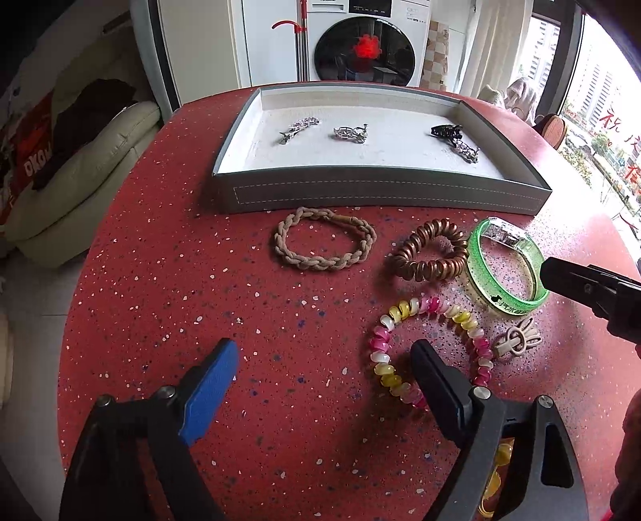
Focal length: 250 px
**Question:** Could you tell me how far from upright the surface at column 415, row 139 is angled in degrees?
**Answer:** roughly 89 degrees

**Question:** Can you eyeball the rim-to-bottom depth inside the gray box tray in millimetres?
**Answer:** roughly 32 millimeters

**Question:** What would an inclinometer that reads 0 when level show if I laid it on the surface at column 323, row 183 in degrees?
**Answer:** roughly 89 degrees

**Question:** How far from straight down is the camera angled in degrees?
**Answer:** roughly 34 degrees

